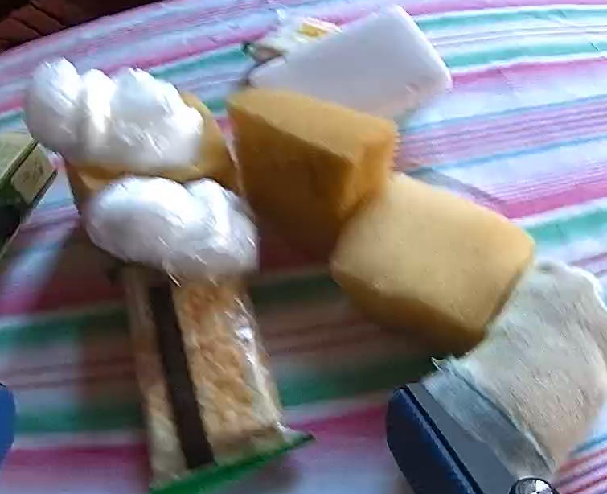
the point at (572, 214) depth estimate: 23 cm
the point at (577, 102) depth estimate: 27 cm
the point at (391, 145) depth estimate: 20 cm
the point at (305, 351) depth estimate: 20 cm
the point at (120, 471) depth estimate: 17 cm
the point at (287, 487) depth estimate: 17 cm
